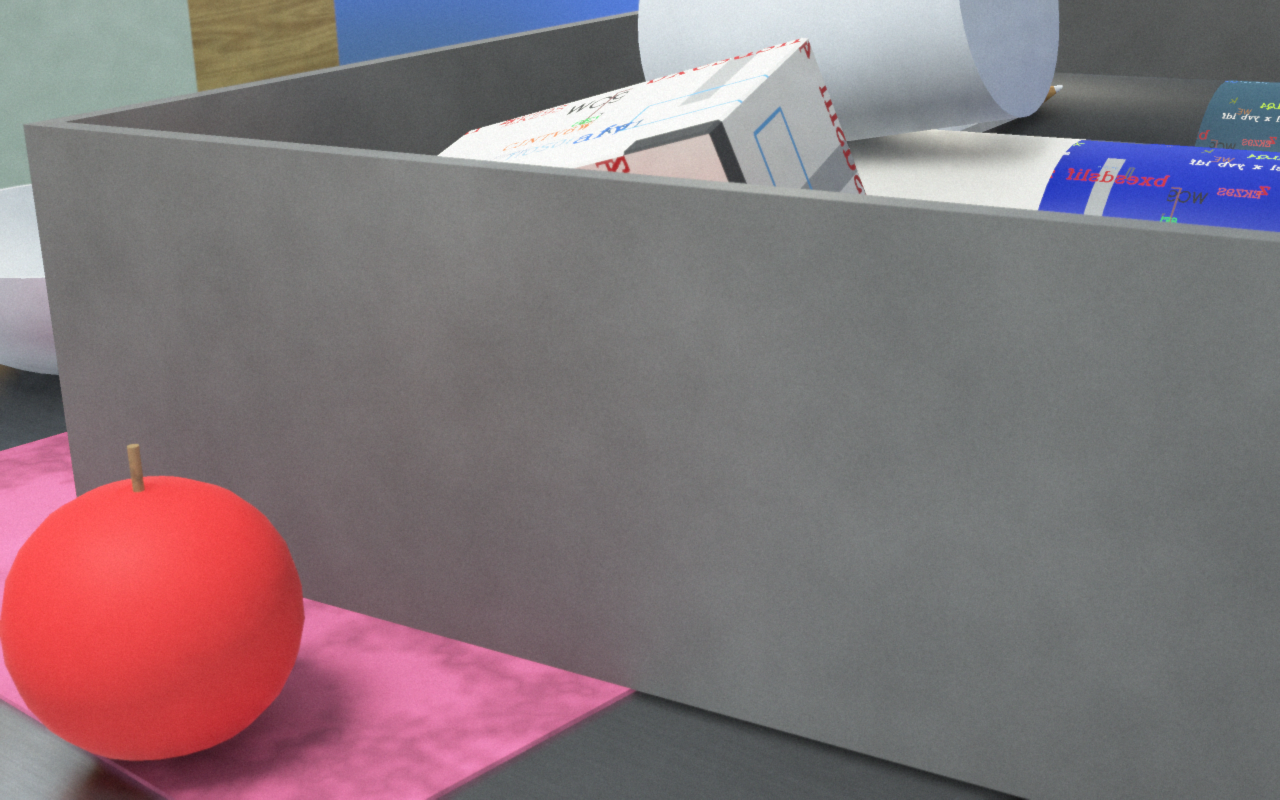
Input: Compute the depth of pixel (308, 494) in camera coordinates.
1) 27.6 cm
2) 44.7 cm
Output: 2)
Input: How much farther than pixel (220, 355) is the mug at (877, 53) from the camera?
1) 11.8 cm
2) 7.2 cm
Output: 2)
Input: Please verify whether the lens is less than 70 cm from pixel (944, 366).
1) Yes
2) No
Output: 1)
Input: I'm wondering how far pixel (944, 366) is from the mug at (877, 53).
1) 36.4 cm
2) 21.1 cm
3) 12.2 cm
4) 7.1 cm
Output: 2)
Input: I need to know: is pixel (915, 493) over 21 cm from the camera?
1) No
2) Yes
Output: 2)
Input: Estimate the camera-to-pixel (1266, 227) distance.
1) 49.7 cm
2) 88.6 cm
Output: 1)
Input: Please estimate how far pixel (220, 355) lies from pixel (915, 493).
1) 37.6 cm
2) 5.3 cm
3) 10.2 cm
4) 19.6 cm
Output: 4)
